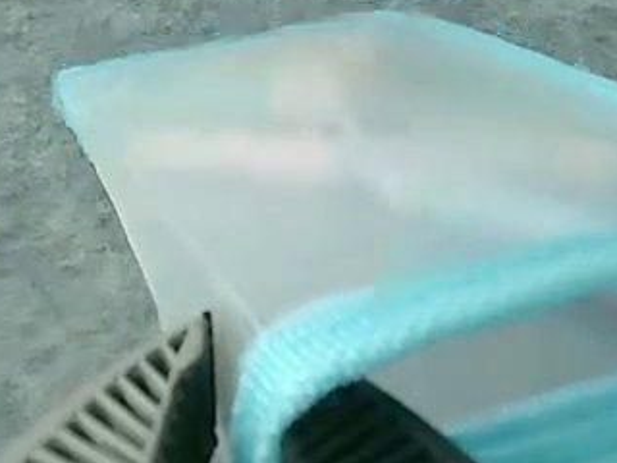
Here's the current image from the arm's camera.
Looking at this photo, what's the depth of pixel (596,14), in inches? 10.7 in
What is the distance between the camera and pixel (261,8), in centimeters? 28.6 cm
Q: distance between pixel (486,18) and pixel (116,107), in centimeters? 11.9 cm
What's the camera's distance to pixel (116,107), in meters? 0.254 m
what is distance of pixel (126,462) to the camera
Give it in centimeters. 9.5 cm
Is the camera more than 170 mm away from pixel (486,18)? Yes
